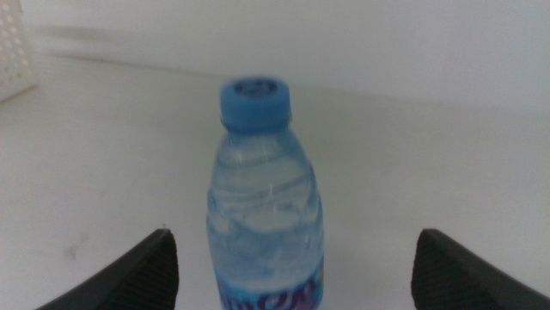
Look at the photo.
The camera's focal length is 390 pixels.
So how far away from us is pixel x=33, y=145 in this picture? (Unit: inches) I'd say 17.8 inches.
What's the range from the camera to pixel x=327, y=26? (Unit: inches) Estimated at 20.1 inches.
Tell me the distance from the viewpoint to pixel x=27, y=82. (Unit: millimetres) It's 590 millimetres away.
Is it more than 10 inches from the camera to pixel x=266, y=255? No.
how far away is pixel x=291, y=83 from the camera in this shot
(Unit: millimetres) Roughly 576 millimetres from the viewpoint.
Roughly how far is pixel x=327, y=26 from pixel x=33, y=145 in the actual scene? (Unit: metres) My estimate is 0.388 metres.
